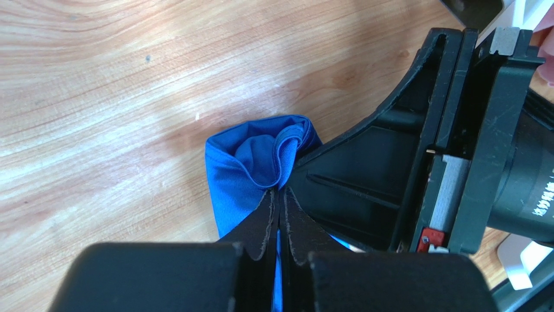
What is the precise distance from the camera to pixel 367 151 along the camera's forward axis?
0.445 ft

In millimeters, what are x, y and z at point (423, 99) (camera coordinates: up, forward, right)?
(26, 123, 63)

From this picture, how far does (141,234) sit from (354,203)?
0.120 metres

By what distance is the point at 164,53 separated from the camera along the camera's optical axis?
146mm

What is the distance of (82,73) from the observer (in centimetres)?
13.6

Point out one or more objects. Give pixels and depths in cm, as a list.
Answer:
- napkin [234,172]: 15.1 cm

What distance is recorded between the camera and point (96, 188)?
0.486 ft

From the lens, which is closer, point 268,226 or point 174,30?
point 268,226

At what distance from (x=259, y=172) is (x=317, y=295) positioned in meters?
0.120

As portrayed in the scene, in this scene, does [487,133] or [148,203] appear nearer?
[487,133]

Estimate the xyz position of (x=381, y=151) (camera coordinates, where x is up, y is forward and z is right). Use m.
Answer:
(0.004, 0.133, 0.047)

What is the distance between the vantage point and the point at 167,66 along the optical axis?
148 mm

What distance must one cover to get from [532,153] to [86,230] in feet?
0.681

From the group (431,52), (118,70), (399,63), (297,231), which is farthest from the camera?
(399,63)

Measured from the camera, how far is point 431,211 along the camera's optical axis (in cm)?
10.6

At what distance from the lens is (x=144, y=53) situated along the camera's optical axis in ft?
0.470

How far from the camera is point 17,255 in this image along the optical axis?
14.2 centimetres

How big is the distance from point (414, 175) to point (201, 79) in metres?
0.118
